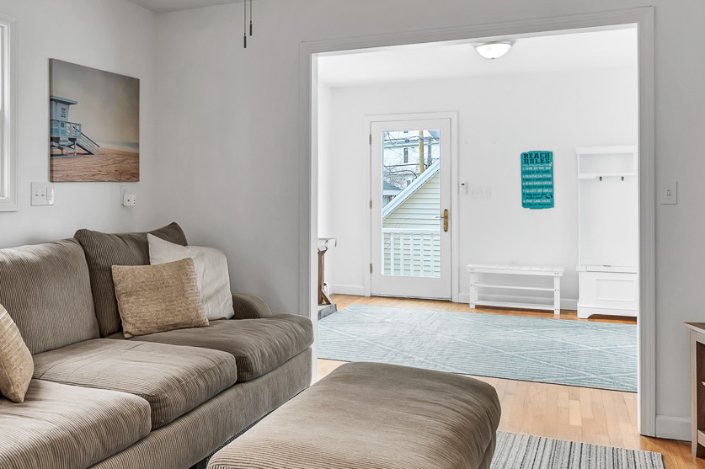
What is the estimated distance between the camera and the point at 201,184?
4690mm

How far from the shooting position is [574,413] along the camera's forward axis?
14.1 ft

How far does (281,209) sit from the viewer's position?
4.54 m

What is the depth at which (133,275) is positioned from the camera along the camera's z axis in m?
3.63

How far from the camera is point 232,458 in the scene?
2.10 meters

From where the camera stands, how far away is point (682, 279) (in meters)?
3.95

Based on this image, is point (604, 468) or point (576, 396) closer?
point (604, 468)

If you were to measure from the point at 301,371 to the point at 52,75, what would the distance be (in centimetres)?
220

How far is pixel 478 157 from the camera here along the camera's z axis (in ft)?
25.9

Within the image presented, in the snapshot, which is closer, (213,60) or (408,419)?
(408,419)

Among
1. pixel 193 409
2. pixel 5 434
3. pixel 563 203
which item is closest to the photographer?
pixel 5 434

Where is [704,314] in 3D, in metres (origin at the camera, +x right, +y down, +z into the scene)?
(1.68, 0.37, 3.94)

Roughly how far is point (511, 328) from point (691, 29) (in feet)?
11.1

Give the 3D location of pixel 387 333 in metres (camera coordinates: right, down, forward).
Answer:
(0.23, 0.81, 6.27)

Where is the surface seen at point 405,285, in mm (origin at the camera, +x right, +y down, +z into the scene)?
(501, 544, 8210)

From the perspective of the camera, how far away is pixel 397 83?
8077 mm

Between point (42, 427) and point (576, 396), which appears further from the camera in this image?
point (576, 396)

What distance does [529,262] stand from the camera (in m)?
7.76

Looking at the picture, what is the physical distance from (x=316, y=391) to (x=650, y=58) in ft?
8.28

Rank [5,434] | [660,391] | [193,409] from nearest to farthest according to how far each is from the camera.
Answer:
[5,434], [193,409], [660,391]

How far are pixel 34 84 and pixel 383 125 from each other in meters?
5.03

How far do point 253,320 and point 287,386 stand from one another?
399 millimetres

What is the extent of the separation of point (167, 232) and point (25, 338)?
57.1 inches
